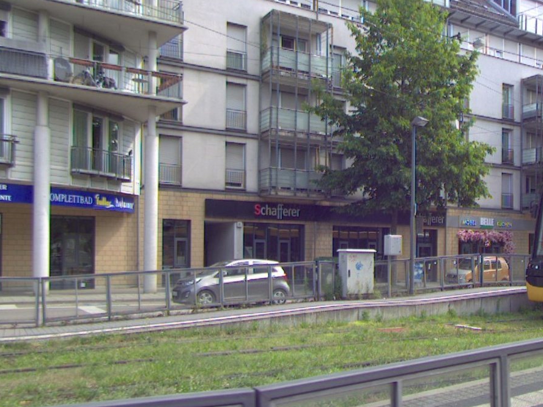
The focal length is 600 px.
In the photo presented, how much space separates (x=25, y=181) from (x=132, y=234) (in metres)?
5.62

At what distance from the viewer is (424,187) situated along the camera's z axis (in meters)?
24.7

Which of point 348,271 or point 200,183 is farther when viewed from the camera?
point 200,183

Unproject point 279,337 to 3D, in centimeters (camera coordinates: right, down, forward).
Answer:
(15, 210, 979)

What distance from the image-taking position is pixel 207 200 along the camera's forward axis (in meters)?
28.7

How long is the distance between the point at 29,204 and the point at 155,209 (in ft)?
16.1

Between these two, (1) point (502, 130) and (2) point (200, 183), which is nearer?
(2) point (200, 183)

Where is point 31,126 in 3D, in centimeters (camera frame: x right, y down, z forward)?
(-831, -254, 2280)

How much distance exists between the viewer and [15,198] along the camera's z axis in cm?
2562

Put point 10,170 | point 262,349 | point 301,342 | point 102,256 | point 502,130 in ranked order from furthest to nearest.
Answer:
point 502,130 → point 102,256 → point 10,170 → point 301,342 → point 262,349

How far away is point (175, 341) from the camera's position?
9.28 meters

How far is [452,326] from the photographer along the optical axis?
36.0 ft

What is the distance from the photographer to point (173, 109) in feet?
94.6

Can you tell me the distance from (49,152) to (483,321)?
1741cm

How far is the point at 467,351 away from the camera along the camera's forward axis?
8.35 m

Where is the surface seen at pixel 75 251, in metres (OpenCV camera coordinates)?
(-8.17, 1.99, 26.77)

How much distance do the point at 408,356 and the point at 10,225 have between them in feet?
70.0

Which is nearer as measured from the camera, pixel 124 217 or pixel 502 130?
pixel 124 217

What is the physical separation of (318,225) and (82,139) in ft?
39.8

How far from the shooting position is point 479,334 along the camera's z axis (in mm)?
9838

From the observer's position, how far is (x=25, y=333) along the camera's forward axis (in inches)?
392

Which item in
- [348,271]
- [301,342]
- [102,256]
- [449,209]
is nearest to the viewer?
[301,342]

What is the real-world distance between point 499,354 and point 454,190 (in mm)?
20872
